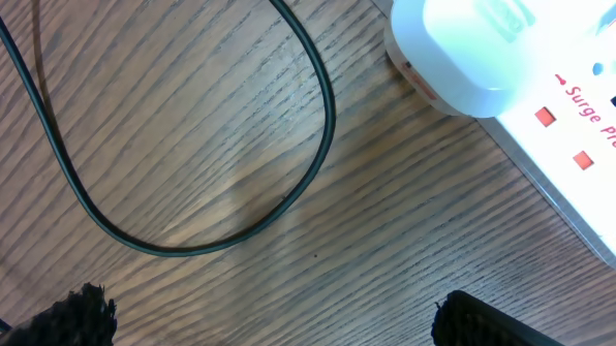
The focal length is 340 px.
<question>is the white adapter @ <506, 61> more right than the gripper fingers
(Y/N)</question>
<answer>Y</answer>
<question>Along the line the hand is pointing, how far ahead of the fingertips does the white adapter @ <506, 61> lie (cm)? Roughly is fine. Say it as you would aloud.</question>
<answer>three centimetres</answer>
<question>How much up or down, in tool terms, separates the jaws' aim from the white adapter @ <506, 61> (cm)? Roughly is fine. Say it as you would aloud.</question>
<answer>six centimetres up</answer>
